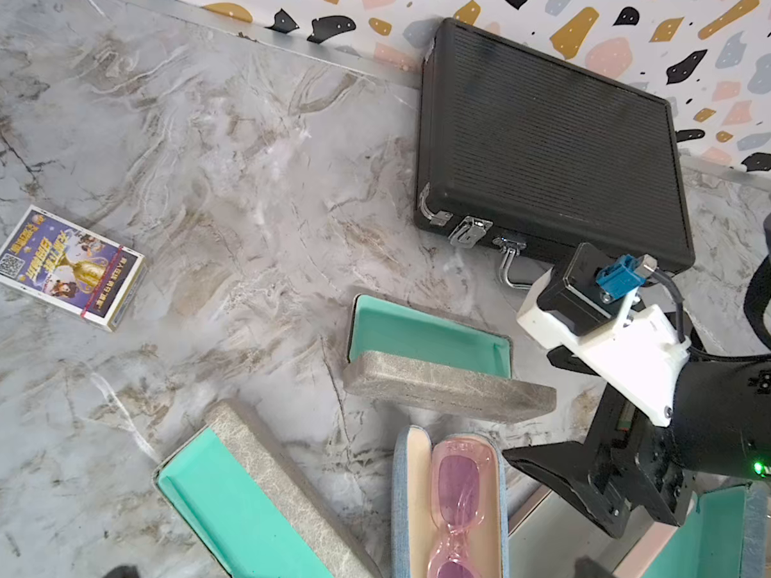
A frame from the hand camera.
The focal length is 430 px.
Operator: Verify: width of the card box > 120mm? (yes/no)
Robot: no
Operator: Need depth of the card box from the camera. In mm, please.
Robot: 322mm
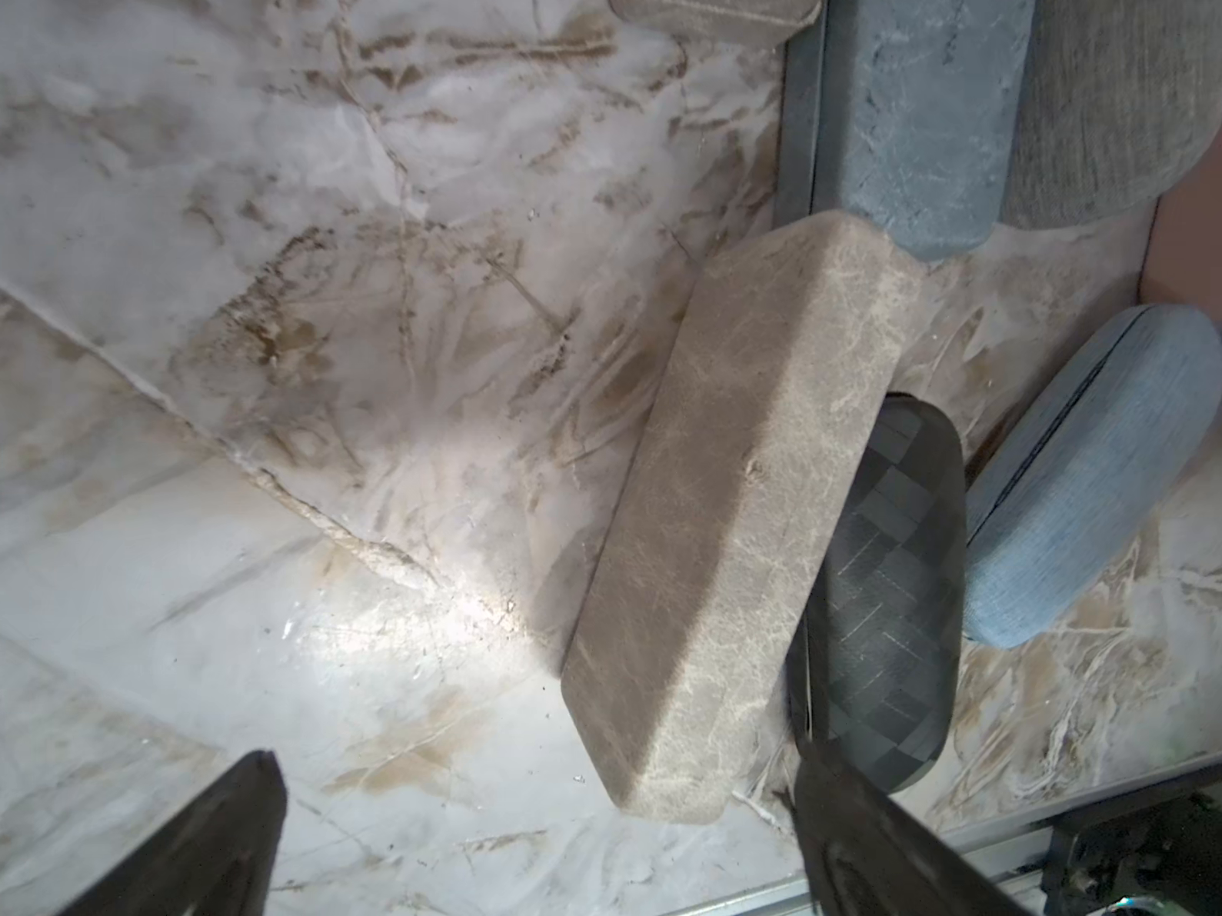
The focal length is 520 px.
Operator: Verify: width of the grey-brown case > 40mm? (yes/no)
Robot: yes
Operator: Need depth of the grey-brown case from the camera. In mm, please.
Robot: 135mm
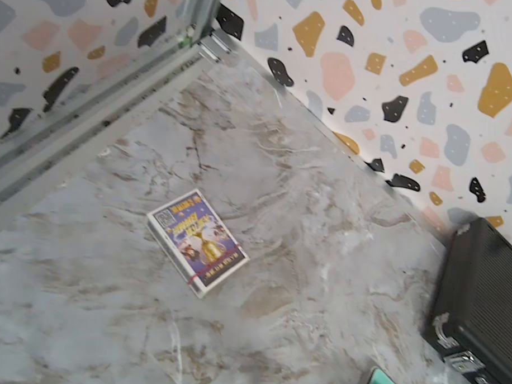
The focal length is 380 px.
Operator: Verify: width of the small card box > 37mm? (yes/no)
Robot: yes
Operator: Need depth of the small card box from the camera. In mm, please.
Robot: 363mm
